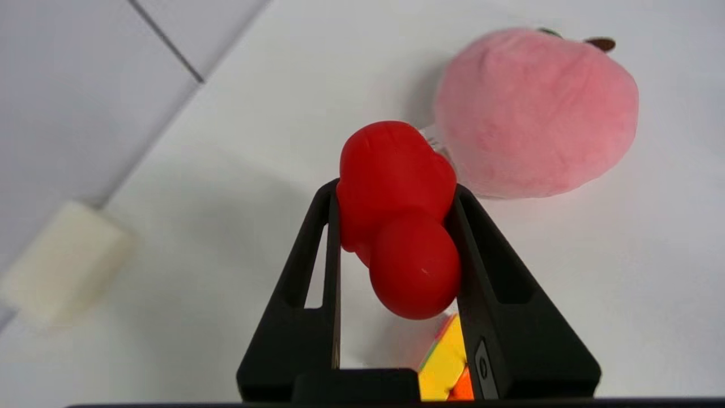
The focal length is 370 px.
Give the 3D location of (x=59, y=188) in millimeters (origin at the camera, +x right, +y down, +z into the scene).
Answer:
(-243, -16, 284)

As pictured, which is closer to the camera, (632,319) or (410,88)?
(632,319)

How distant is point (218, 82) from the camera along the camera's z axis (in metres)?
0.351

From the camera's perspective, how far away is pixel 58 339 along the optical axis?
28.9 centimetres

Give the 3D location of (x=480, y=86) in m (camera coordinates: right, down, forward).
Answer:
(0.072, -0.079, 0.236)

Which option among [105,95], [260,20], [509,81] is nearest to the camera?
[509,81]

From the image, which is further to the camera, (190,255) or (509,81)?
(190,255)

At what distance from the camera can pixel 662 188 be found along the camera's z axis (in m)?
0.258

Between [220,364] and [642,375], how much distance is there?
0.280 metres

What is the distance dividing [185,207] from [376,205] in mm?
267

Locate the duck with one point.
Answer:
(399,215)

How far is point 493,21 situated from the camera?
12.83 inches

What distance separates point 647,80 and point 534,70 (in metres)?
0.138

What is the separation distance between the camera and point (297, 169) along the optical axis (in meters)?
0.307

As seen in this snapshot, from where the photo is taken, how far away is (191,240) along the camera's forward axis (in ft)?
0.986

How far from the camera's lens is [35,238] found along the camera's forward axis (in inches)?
11.28

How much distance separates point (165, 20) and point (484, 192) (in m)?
0.286

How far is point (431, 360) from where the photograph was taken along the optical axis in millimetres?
199
